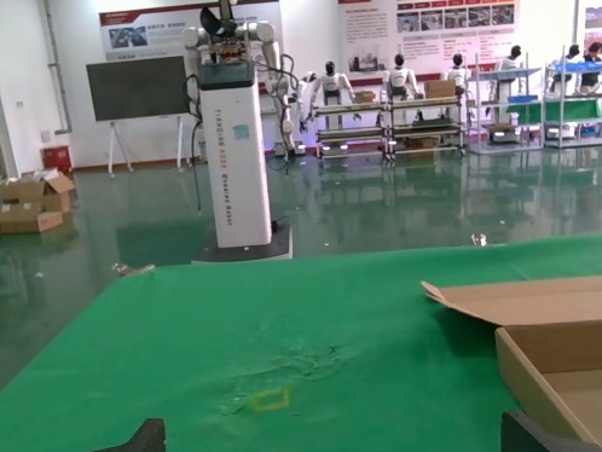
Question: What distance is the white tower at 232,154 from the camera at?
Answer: The depth of the white tower at 232,154 is 273.2 centimeters.

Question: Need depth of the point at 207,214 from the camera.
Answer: From where the picture was taken, the point at 207,214 is about 445.3 centimeters away.

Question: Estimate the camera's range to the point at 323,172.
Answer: The distance from the camera to the point at 323,172 is 543.1 centimeters.

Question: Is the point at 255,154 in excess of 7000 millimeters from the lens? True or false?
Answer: false

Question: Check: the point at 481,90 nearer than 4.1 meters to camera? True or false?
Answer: false

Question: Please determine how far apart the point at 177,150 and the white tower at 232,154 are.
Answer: The 3D distance between the point at 177,150 and the white tower at 232,154 comes to 431.3 centimeters.

